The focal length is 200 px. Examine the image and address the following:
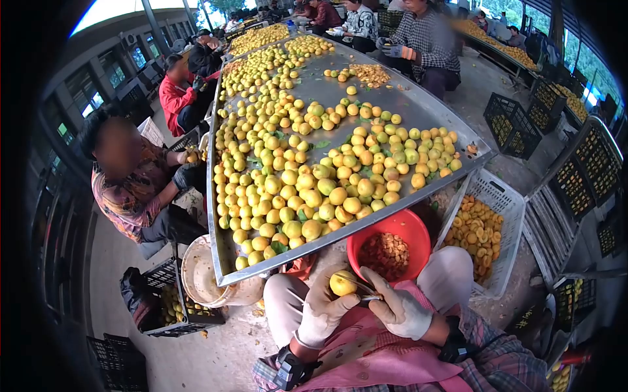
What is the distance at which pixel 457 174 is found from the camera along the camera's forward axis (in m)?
0.539

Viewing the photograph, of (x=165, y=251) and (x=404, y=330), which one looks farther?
(x=165, y=251)

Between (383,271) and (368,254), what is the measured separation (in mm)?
106

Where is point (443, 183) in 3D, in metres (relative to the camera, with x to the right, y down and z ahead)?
(0.340, -0.044, 0.534)

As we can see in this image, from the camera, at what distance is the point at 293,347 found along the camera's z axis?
0.263m

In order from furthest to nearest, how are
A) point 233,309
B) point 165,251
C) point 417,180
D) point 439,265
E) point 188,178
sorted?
point 165,251
point 233,309
point 188,178
point 417,180
point 439,265

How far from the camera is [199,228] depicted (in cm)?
72.3

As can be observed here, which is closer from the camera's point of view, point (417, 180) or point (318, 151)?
point (417, 180)

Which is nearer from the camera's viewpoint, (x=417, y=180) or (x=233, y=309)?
(x=417, y=180)

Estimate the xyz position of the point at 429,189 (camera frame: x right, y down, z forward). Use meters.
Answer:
(0.284, -0.025, 0.527)

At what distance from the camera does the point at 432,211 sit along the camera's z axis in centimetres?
95.8

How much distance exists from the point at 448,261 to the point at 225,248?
64.6 cm

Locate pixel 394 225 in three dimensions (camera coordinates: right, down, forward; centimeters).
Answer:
(28.7, 12.6, 86.8)

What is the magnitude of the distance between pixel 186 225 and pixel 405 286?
845 millimetres

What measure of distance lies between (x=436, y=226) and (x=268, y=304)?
0.891m

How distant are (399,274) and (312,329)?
0.619 m

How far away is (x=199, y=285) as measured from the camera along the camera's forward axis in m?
0.673

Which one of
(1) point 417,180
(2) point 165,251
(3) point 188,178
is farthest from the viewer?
(2) point 165,251

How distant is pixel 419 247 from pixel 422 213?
0.321 meters

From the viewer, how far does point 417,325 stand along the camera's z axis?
0.800 ft

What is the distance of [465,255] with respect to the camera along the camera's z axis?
0.424 m

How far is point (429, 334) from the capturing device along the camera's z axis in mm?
241

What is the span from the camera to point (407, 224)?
757mm
